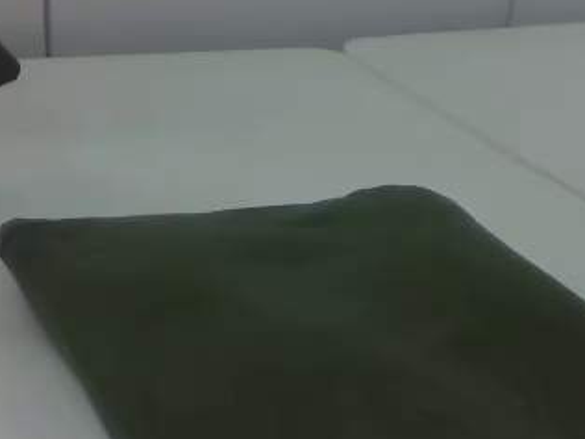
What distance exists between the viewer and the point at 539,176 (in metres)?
0.633

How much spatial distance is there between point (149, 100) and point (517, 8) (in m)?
0.395

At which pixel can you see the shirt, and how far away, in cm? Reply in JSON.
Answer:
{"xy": [432, 425], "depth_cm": 39.3}

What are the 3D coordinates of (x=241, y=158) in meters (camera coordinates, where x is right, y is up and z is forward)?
(-0.028, 0.034, 0.626)

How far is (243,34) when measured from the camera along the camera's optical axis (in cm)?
87.0

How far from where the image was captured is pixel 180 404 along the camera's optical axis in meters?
0.390

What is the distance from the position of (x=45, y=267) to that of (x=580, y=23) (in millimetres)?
649

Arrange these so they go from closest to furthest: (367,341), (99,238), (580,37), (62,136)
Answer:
(367,341)
(99,238)
(62,136)
(580,37)

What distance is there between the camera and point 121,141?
2.089ft

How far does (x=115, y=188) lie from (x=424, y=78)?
29.7 centimetres

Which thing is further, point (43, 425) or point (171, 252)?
point (171, 252)

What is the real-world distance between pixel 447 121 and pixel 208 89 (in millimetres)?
156

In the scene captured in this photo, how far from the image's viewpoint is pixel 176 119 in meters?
0.676

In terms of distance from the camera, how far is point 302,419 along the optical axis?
38.9cm

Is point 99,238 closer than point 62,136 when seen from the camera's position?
Yes

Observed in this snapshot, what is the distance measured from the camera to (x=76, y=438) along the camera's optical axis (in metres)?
0.376

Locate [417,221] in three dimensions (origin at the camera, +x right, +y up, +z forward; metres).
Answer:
(0.060, -0.001, 0.541)

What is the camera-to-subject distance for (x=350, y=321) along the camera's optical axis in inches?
17.82
